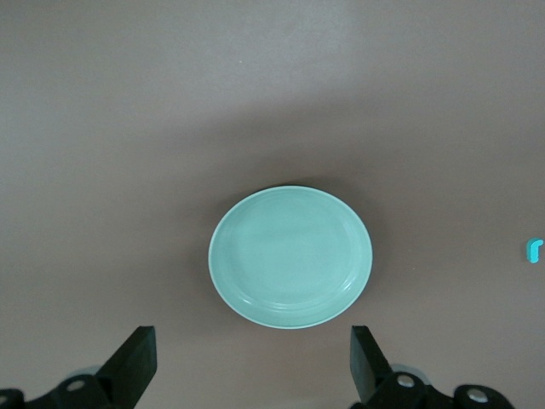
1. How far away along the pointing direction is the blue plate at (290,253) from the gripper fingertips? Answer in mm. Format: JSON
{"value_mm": 253}
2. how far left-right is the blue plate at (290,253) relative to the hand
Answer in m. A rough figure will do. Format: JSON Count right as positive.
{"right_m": 0.03}
